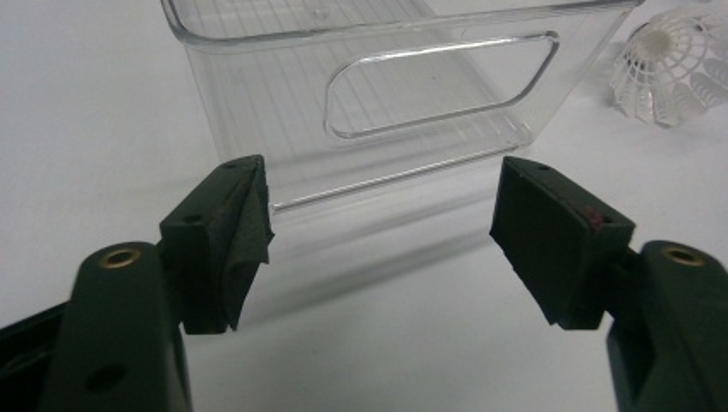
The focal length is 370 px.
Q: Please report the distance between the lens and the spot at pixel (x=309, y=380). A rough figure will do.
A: 119 mm.
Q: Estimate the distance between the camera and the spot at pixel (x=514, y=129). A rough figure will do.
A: 178 mm.
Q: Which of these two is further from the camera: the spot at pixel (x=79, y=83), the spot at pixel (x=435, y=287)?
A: The spot at pixel (x=79, y=83).
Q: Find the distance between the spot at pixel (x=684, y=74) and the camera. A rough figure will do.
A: 222 mm.
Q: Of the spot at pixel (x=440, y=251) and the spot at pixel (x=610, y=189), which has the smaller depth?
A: The spot at pixel (x=440, y=251).
